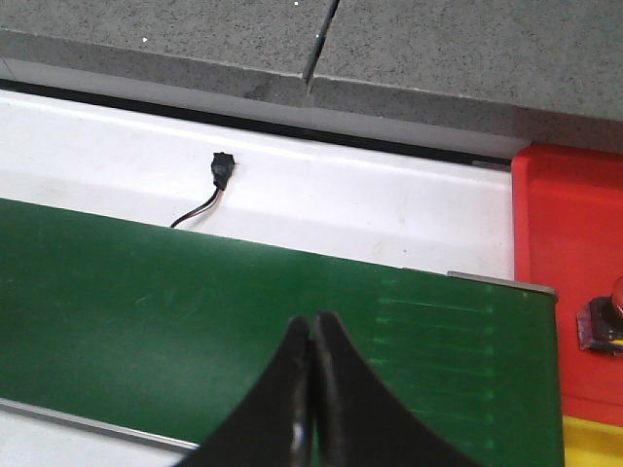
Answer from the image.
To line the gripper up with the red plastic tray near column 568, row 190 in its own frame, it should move 25 centimetres right and 7 centimetres down.
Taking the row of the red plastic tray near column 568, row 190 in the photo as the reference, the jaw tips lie below it.
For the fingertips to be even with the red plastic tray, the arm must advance 36 centimetres.
